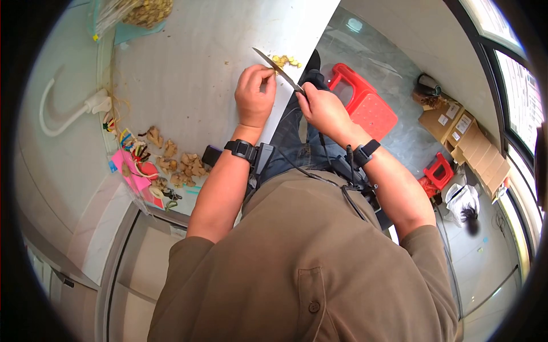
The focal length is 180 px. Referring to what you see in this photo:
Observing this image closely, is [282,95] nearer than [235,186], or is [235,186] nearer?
[235,186]

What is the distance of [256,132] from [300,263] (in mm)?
286

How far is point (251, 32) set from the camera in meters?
0.301

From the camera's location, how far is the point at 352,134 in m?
0.329

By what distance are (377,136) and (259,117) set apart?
2.639ft

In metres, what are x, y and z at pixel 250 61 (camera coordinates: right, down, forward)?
(-0.072, -0.246, 0.346)

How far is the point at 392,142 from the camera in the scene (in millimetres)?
1478

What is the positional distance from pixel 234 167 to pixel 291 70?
0.255 meters

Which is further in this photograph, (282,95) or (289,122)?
(289,122)

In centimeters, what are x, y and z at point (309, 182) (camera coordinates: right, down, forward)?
(4.8, 2.6, 30.1)

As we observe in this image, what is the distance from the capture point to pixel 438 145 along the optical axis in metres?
1.592

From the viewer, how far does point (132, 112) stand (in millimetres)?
396

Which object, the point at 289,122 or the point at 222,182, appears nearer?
the point at 222,182

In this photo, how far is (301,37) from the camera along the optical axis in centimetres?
30.9

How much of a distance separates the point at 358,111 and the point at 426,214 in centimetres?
69.5

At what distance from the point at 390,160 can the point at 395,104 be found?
1335 millimetres

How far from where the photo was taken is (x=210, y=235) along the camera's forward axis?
285 millimetres

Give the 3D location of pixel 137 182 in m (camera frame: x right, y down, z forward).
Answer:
(-0.609, 0.062, 0.555)

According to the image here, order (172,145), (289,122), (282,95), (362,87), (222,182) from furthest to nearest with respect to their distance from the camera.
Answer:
1. (362,87)
2. (289,122)
3. (172,145)
4. (282,95)
5. (222,182)

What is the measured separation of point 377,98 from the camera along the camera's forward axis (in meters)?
0.743

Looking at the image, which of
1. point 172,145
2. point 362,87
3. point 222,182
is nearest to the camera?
point 222,182

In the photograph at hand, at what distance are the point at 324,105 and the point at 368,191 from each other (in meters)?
0.227

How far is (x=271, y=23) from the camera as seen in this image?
0.288 meters
